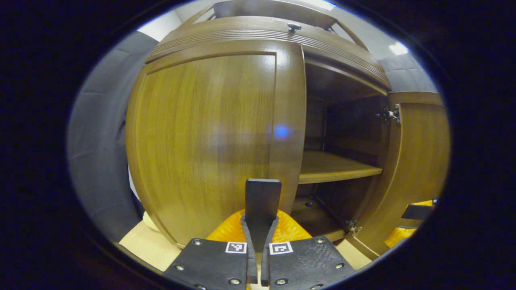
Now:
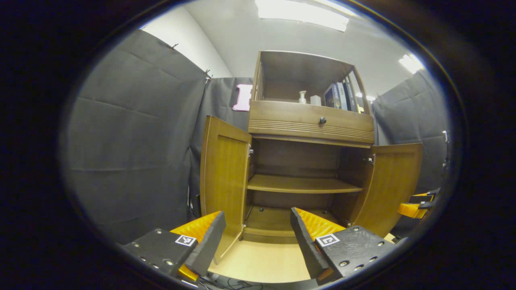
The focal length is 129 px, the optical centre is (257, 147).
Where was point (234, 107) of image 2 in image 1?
hidden
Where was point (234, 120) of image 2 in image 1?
hidden
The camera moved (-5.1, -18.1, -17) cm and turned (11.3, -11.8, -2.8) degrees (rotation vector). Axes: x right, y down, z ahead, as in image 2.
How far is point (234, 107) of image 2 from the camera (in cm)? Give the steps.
Match in image 1: hidden, so can't triangulate
Estimated depth: about 98.1 cm
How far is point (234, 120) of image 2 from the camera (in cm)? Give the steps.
Match in image 1: hidden, so can't triangulate
Estimated depth: about 97.2 cm
